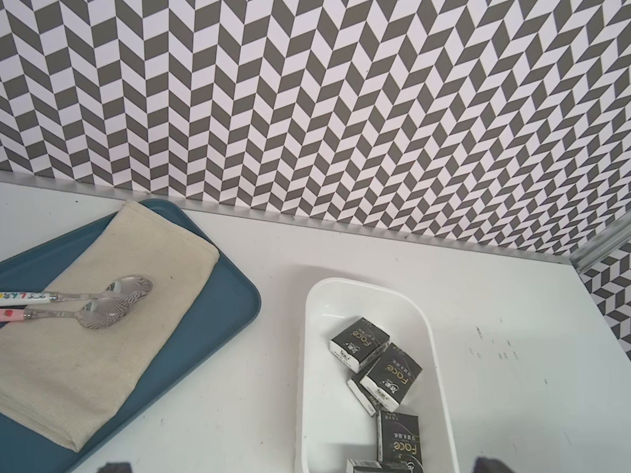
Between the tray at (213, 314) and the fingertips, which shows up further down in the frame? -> The fingertips are further down in the frame.
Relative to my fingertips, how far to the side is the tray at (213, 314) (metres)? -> That's 0.073 m left.
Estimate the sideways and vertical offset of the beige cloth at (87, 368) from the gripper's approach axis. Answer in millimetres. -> The alignment correction needed for the beige cloth at (87, 368) in gripper coordinates is 190 mm left and 173 mm down.
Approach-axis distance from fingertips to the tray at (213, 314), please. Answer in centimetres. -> 30.7 cm along the approach axis.
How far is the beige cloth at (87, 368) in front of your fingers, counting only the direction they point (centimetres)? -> The beige cloth at (87, 368) is 21.6 cm ahead.
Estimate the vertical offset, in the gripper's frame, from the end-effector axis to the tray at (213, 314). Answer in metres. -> In the gripper's own frame, the vertical correction needed to align with the tray at (213, 314) is 0.174 m down.
